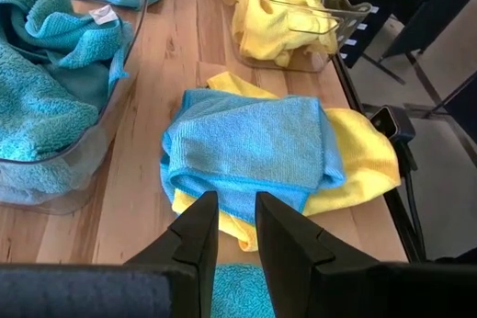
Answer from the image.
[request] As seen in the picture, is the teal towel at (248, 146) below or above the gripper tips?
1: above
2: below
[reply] 1
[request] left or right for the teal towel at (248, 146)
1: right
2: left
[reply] 1
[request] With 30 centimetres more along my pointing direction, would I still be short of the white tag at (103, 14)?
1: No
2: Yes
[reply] 1
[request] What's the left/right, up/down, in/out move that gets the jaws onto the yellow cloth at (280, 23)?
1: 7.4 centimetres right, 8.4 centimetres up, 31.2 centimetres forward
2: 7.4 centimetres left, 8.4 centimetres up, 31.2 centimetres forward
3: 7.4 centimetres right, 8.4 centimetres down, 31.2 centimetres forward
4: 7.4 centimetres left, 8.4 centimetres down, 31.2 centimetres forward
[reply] 1
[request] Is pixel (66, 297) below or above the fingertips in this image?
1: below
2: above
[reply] 1
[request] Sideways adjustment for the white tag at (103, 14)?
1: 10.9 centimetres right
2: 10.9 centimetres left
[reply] 2
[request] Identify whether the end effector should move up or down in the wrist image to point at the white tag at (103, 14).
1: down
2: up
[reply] 2
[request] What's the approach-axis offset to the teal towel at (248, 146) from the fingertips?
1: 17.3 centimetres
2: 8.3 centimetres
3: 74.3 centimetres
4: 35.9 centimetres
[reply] 1
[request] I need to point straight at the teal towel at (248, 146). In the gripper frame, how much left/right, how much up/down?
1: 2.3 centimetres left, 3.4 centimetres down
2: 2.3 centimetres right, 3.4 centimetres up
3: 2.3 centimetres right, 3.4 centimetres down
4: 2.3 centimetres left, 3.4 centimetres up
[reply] 3
